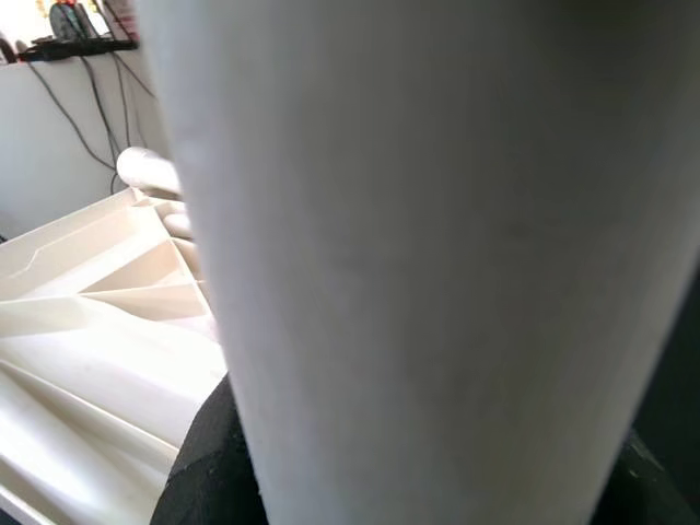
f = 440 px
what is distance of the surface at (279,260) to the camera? ~49 mm.
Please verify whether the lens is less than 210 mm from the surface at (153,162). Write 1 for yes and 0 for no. 0
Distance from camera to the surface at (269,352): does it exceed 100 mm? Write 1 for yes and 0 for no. 0
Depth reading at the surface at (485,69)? ~39 mm.
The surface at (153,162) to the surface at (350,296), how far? ~465 mm.
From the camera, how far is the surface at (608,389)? ~55 mm.
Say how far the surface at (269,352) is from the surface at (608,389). ~42 mm.
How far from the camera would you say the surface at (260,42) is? ~42 mm.
